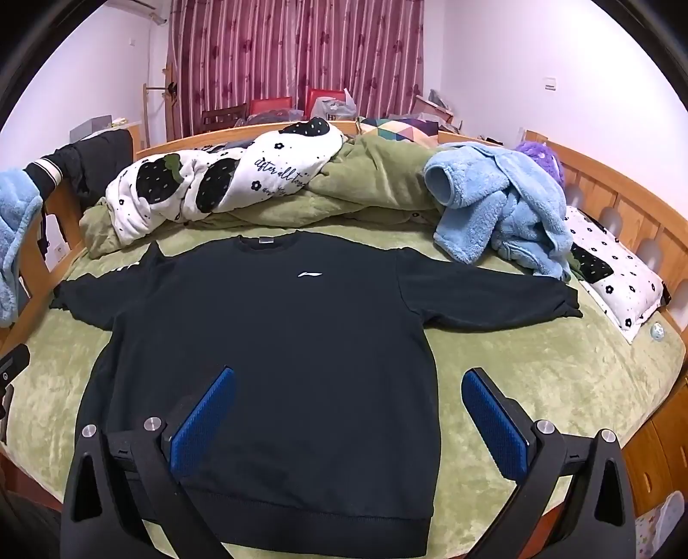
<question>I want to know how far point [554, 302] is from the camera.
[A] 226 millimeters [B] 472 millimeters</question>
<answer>B</answer>
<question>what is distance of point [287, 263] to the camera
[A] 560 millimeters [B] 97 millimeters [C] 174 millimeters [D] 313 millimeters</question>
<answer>A</answer>
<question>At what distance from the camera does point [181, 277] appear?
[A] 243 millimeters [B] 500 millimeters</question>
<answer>B</answer>
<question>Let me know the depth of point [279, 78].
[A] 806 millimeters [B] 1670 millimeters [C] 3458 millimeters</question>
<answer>B</answer>
